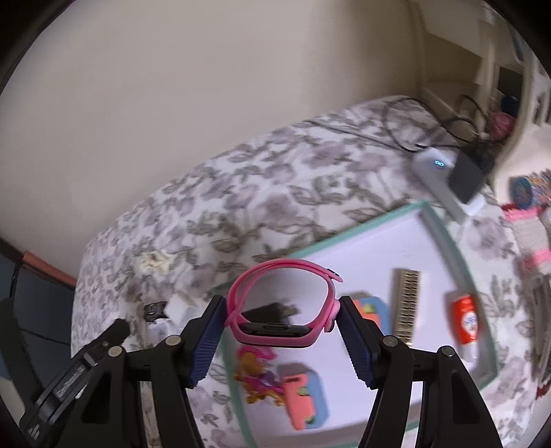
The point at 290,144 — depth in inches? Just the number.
14.6
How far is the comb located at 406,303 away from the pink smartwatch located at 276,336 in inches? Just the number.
6.1
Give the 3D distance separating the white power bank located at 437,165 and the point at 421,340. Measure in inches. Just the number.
8.8
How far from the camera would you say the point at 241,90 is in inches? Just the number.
13.8
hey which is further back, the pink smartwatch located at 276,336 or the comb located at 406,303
comb
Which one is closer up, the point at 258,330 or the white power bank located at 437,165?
point at 258,330
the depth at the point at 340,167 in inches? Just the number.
12.1
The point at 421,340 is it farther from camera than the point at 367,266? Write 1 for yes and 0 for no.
0
